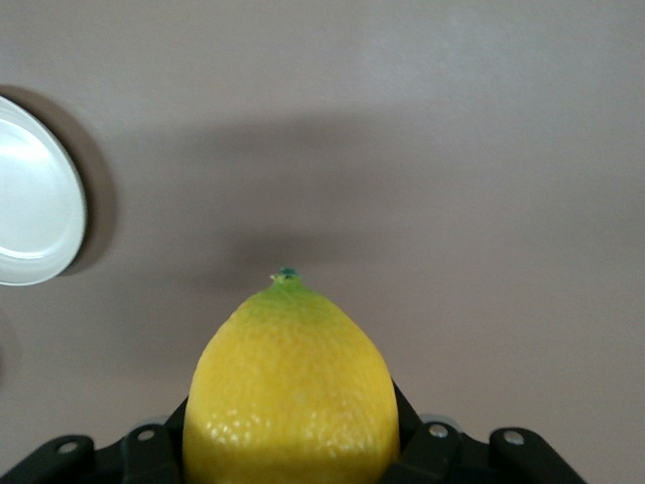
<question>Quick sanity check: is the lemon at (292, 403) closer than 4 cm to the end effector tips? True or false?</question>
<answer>false</answer>
